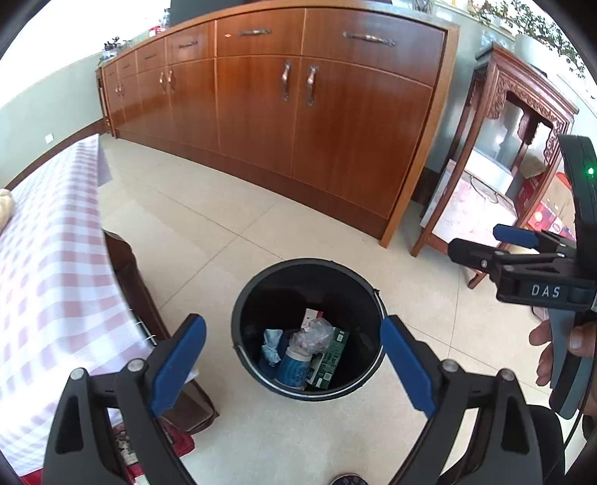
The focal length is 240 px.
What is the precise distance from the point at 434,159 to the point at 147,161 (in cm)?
155.5

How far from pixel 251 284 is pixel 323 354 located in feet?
0.69

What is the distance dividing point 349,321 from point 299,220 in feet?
1.59

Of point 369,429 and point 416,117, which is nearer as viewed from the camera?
point 369,429

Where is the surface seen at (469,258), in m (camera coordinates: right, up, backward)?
(0.122, -0.009, -0.133)

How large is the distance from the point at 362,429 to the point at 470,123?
41.91 inches

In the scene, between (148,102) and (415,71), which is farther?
(148,102)

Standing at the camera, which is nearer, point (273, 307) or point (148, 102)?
point (273, 307)

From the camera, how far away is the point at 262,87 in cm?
66.4

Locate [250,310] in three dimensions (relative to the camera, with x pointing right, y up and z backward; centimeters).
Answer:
(-8.1, -11.4, -37.6)

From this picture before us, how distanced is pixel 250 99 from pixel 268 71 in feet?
0.44

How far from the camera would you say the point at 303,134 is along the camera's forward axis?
0.71 m

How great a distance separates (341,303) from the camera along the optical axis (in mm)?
454

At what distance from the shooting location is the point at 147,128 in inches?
45.90

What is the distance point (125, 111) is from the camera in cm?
118.0

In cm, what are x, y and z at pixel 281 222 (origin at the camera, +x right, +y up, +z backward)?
(-6.3, 7.2, -84.1)

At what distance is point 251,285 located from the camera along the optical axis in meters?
0.37

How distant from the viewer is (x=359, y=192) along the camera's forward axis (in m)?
0.74

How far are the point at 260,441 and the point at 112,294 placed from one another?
0.46m

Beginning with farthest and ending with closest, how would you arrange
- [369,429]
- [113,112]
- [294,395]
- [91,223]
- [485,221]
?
[113,112], [485,221], [369,429], [294,395], [91,223]

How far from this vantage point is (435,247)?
0.71m

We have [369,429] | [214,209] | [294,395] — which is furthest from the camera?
[214,209]

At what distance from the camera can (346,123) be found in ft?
2.02
